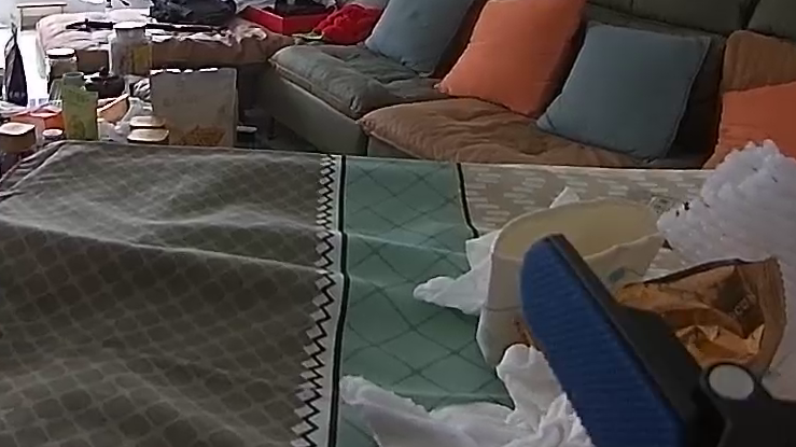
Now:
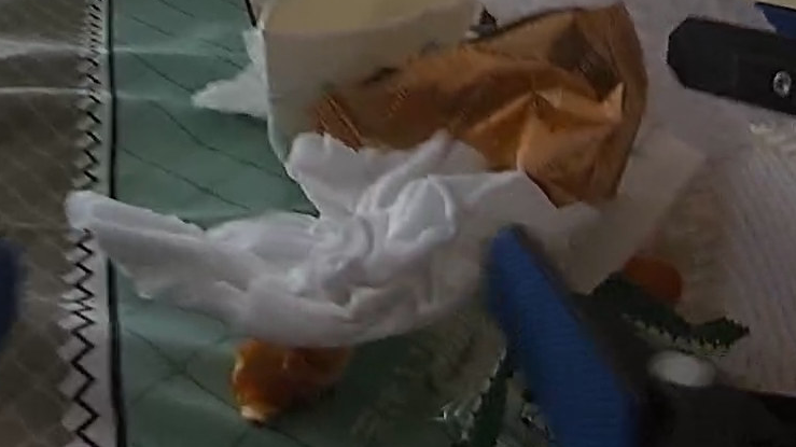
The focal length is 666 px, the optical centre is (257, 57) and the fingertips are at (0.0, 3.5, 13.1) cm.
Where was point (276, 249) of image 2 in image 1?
[482, 432]
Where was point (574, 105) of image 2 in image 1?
[725, 339]
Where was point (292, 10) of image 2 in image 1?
[515, 236]
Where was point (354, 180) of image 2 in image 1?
[548, 386]
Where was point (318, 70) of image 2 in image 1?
[527, 296]
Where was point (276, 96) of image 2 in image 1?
[492, 306]
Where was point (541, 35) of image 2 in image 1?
[708, 280]
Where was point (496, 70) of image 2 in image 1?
[668, 306]
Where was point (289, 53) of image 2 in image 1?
[508, 274]
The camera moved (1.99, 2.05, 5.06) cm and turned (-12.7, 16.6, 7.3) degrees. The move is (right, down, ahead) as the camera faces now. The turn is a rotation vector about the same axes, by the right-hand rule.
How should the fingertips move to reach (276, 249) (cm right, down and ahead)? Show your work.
Same point in image 1: (482, 432)
Lens distortion: too large to triangulate
Estimated depth: about 13.4 cm
Right of the camera = (x - centre x) * depth / focal length = (276 - 257) * 13.4 / 666 = 0.4 cm
Down from the camera = (y - centre y) * depth / focal length = (249 - 57) * 13.4 / 666 = 3.9 cm
Offset = (right, down, depth) - fingertips = (0.4, 3.9, 13.4) - (0.0, 3.5, 13.1) = (0.4, 0.4, 0.3) cm
Between the fingers? yes
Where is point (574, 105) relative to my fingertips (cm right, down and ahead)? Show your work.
Same point in image 1: (725, 339)
Lens distortion: too large to triangulate
Estimated depth: about 16.4 cm
Right of the camera: about 8.5 cm
Down from the camera: about 1.3 cm
Offset = (right, down, depth) - fingertips = (8.5, 1.3, 16.4) - (0.0, 3.5, 13.1) = (8.5, -2.2, 3.3) cm
Between the fingers? no
